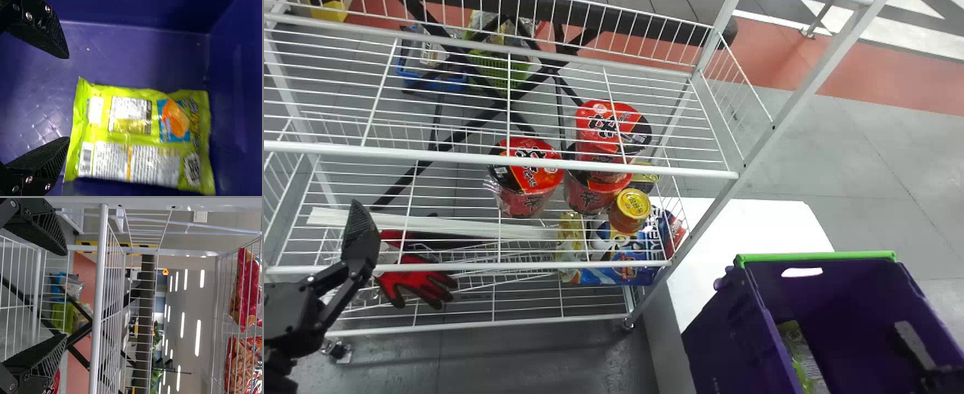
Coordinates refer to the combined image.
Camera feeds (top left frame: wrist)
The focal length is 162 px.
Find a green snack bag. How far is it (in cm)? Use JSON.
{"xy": [139, 134], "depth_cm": 24.9}
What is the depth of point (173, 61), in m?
0.323
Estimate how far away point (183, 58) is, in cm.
32.5
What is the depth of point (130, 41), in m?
0.331
